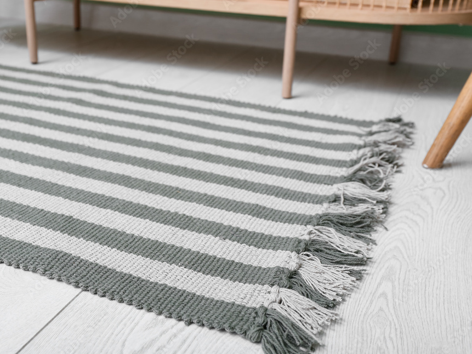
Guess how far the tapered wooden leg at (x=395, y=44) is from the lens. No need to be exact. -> The tapered wooden leg at (x=395, y=44) sits about 270 cm away.
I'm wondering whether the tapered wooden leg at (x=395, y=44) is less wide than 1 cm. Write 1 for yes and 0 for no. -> 0
